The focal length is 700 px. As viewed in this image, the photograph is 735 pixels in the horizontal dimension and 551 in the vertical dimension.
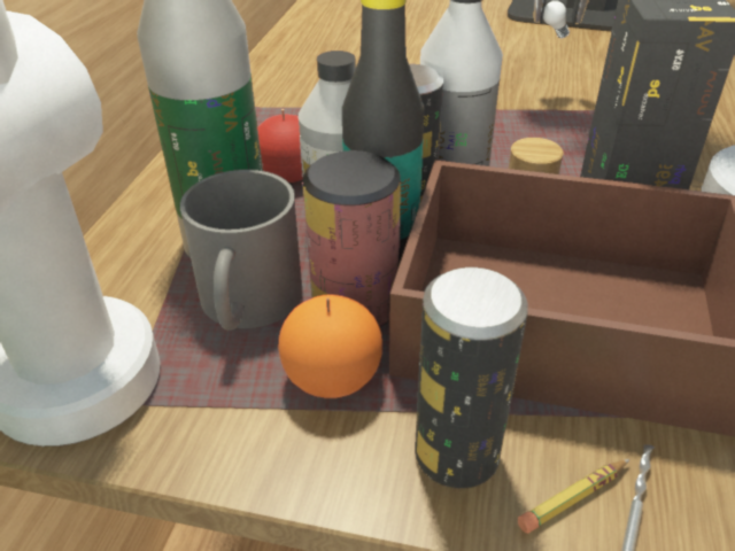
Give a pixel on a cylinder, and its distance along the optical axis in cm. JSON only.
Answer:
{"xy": [535, 155], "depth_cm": 66.0}

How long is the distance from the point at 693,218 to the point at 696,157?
1.98 inches

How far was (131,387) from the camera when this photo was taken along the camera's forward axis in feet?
1.476

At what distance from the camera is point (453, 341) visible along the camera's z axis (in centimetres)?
34.1

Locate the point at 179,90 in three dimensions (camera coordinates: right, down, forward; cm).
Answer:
(-13.1, -12.9, 48.6)

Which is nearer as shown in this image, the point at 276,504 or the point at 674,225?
the point at 276,504

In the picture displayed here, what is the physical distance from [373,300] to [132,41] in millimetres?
590

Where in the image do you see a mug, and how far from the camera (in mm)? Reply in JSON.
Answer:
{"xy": [246, 251], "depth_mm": 482}

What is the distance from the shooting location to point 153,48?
472 mm

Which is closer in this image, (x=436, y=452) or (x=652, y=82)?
(x=436, y=452)

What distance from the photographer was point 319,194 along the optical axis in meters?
0.450

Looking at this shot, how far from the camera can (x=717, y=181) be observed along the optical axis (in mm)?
626

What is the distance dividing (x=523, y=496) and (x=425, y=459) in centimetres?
6.2

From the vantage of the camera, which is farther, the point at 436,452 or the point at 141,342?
the point at 141,342

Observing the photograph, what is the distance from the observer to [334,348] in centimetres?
43.4

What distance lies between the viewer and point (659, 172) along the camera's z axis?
558 millimetres

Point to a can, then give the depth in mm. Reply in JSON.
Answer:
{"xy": [353, 229], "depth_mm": 456}

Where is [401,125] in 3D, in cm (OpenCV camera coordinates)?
(2.3, -10.4, 48.2)

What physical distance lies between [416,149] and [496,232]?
12.5cm

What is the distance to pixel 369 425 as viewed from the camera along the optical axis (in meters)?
0.457
